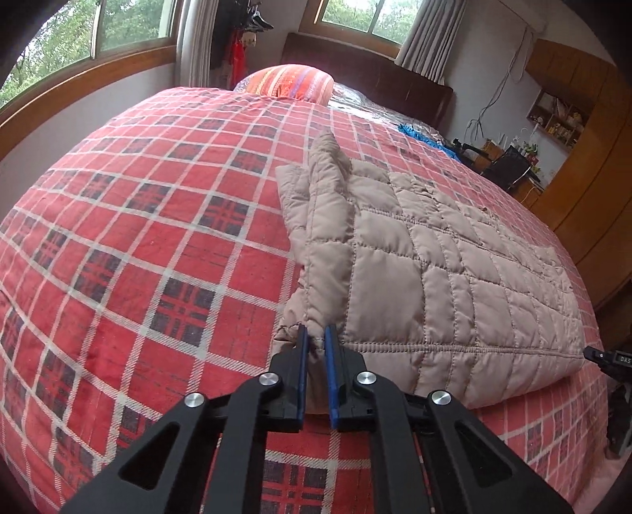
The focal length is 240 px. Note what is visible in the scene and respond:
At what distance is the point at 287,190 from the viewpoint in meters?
0.215

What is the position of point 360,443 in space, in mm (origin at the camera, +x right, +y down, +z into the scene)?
(30, 116, 129)

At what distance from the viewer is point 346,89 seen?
5.902ft

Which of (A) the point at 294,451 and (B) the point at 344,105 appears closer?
(A) the point at 294,451

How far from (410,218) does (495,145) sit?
2.974m

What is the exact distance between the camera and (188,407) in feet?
0.199

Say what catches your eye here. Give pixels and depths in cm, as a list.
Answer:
- striped pillow (292, 81): 100.8 cm
- quilted beige jacket (435, 269): 16.2 cm
- red plaid bedspread (158, 237): 18.2 cm

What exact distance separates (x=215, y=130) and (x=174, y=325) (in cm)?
31.7

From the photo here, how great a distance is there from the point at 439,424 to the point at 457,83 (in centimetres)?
303.4

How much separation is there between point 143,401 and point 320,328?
0.126 metres

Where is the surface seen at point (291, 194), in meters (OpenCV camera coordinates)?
(-0.022, -0.068, 0.212)

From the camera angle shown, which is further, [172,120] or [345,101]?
[345,101]

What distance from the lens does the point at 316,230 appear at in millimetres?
157

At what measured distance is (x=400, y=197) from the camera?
0.215 metres

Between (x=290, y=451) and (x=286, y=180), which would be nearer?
(x=290, y=451)

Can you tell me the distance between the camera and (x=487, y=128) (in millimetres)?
1979

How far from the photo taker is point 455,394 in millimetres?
130

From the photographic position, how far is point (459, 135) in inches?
85.31
